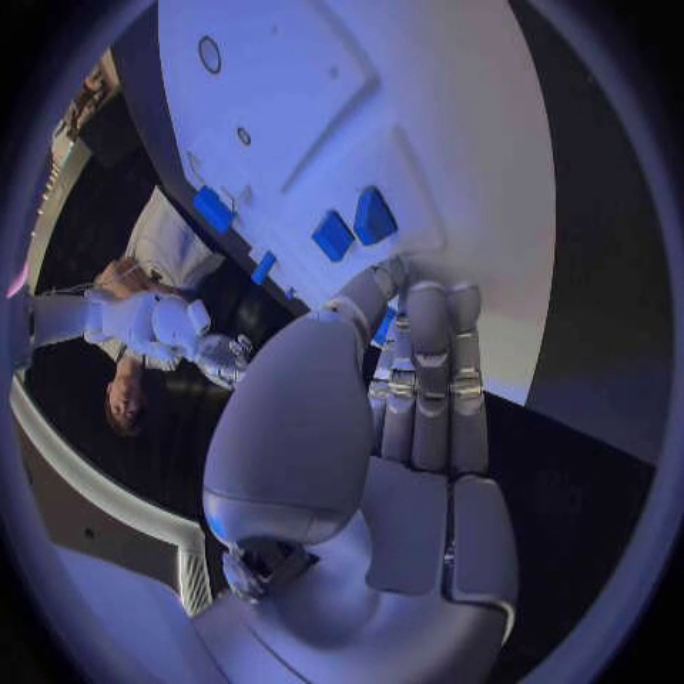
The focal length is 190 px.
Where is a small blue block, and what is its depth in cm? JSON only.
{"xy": [374, 221], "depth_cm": 8.0}
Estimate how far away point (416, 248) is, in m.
0.094
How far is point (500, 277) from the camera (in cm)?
7.6
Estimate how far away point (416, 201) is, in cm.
7.3
